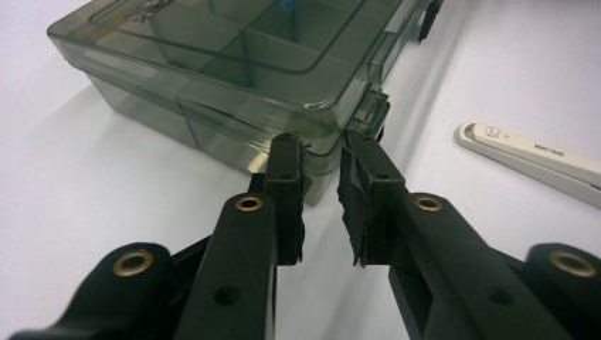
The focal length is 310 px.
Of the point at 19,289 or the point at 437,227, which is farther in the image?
the point at 19,289

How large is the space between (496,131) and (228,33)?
13.6 cm

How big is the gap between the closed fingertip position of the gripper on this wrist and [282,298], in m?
0.046

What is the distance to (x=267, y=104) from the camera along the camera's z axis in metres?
0.105

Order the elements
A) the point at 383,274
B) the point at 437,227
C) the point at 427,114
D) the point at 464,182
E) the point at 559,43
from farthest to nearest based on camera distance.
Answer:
the point at 559,43, the point at 427,114, the point at 464,182, the point at 383,274, the point at 437,227

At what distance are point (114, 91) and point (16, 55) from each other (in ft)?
0.338

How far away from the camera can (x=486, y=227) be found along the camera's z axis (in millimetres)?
133

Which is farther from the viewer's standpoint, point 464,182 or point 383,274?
point 464,182

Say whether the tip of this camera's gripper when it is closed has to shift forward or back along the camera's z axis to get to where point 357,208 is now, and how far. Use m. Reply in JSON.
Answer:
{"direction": "back", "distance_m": 0.028}

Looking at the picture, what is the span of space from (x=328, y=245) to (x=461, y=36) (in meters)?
0.181

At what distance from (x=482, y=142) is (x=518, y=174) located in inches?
0.91

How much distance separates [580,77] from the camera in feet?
0.622

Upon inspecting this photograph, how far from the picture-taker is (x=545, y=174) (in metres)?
0.143

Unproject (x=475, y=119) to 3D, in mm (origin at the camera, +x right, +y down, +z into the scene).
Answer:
(97, -28, 168)

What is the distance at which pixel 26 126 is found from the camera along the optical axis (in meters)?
0.158

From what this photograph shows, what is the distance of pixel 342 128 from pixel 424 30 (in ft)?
0.449

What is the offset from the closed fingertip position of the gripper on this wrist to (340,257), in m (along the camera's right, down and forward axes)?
(0.006, 0.029, 0.013)

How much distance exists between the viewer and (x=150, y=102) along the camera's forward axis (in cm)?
12.8

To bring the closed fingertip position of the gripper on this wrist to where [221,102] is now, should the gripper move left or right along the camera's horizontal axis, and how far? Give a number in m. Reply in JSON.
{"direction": "left", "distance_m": 0.038}

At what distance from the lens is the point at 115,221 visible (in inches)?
5.17

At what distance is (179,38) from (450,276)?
13.5 cm

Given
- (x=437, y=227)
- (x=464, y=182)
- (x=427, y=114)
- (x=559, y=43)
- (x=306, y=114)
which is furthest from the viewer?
(x=559, y=43)

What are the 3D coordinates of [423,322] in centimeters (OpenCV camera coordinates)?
(2.6, 3.2, 6.4)

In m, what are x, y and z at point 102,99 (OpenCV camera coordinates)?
(-0.110, -0.039, 0.170)

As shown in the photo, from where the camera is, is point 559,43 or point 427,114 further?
point 559,43

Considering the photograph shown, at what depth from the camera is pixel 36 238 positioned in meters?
0.126

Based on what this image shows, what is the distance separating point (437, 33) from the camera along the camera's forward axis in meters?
0.213
